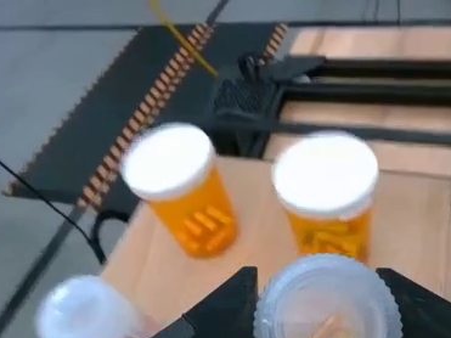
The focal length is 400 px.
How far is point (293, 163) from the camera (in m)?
0.171
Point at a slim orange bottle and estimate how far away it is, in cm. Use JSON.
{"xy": [170, 172], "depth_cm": 18.3}
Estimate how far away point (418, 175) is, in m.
0.240
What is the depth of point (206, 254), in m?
0.229
